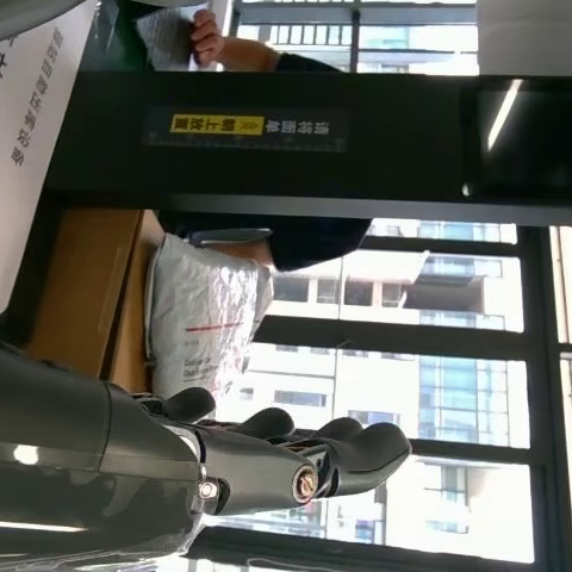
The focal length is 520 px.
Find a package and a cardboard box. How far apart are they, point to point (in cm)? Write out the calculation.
Package: pixel (207, 286), depth: about 59.6 cm
Cardboard box: pixel (88, 324), depth: about 51.5 cm
Difference in the image plane: about 11.7 cm
Depth difference = 59.6 - 51.5 = 8.1 cm
Distance = sqrt(difference in the image plane^2 + depth difference^2) = sqrt(11.7^2 + 8.1^2) = 14.2 cm
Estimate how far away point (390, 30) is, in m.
3.92
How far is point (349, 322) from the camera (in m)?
3.37
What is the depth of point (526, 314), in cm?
309.7
